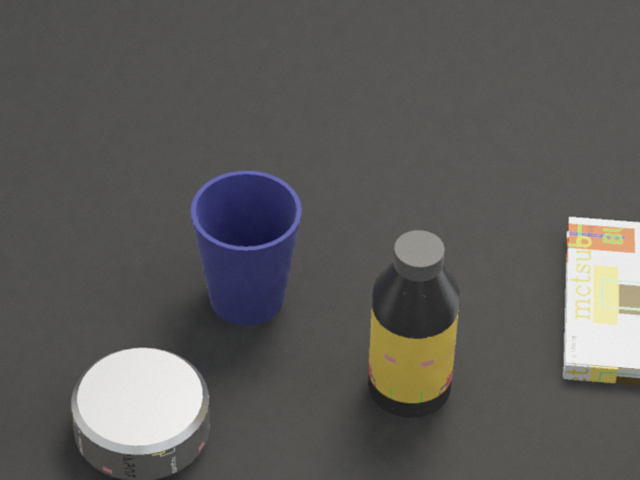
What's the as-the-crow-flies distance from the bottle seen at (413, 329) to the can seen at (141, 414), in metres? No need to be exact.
0.2 m.
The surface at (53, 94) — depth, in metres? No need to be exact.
1.6 m.
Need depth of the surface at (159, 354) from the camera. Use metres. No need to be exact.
1.4 m.
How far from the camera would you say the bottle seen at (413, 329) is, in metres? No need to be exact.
1.3 m.
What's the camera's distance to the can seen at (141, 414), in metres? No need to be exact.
1.4 m.
